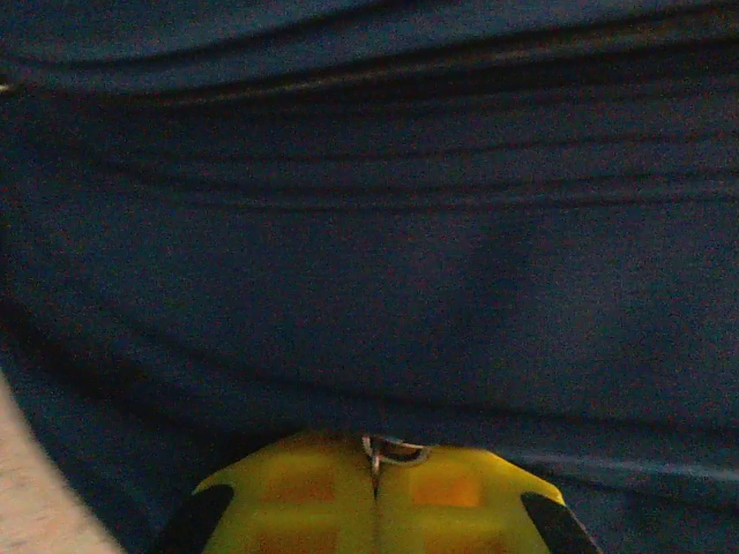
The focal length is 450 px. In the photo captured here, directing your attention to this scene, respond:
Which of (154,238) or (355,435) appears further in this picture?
(154,238)

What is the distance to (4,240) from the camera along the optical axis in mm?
104

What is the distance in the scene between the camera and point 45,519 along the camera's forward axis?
0.14 m

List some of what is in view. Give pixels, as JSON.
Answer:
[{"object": "small metal ring", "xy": [381, 451]}]

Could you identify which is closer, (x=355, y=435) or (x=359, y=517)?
(x=359, y=517)

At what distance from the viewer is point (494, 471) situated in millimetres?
67

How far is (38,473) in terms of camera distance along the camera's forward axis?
136 mm

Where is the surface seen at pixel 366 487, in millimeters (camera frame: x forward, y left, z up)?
(63, 0, -30)

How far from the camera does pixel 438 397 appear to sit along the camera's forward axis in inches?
3.05

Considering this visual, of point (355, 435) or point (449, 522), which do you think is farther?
point (355, 435)

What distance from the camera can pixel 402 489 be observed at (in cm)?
6.3

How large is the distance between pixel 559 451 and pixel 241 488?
1.91 inches

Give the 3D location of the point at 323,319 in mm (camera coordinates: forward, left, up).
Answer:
(86, 9, -8)

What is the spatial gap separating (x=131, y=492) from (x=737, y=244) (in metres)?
0.12

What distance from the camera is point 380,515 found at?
58 mm

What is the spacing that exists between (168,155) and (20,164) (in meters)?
0.04

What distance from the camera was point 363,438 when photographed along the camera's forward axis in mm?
76
